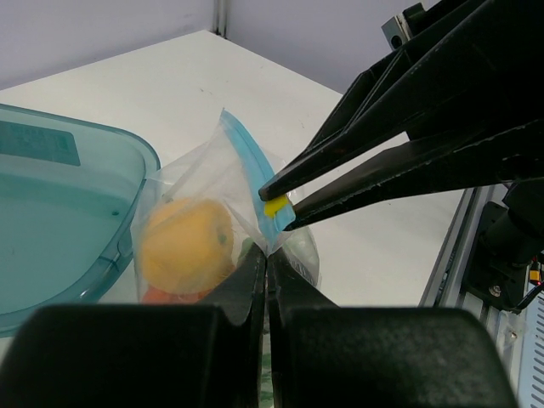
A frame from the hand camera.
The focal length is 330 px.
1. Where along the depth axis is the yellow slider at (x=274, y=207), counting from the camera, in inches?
5.1 in
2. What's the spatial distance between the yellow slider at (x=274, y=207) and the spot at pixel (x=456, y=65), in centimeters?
7.4 cm
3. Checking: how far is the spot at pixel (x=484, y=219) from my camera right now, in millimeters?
507 mm
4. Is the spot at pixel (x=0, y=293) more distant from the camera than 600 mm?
no
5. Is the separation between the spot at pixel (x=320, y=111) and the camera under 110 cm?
yes
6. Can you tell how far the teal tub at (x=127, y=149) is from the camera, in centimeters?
38.8 cm
